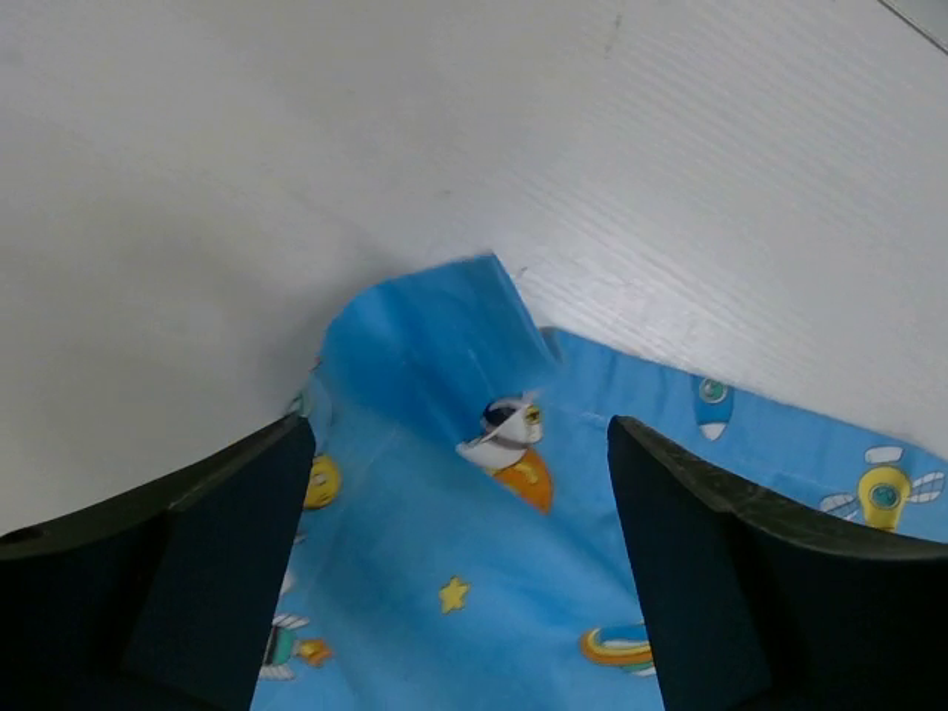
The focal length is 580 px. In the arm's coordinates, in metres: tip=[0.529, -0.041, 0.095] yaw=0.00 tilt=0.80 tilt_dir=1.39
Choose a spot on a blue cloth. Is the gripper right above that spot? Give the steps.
Blue cloth: at (459, 578)
Where the gripper would land: (430, 389)
Error right in the image ≈ 0.010 m
Error up in the image ≈ -0.074 m
Image right, in the arm's axes = (cos(yaw), sin(yaw)) = (cos(0.00), sin(0.00)) = (1.000, 0.000)
Image up, in the arm's axes = (-sin(yaw), cos(yaw)) = (0.000, 1.000)
Move = error right * image right + error up * image up = 0.010 * (1.000, 0.000) + (-0.074) * (0.000, 1.000) = (0.010, -0.074) m
Goal = tip + move = (0.529, -0.041) + (0.010, -0.074) = (0.539, -0.115) m
Length of the move = sqrt(0.010^2 + (-0.074)^2) = 0.075 m
Lined up (within 0.02 m)? 0.075 >= 0.02, so no
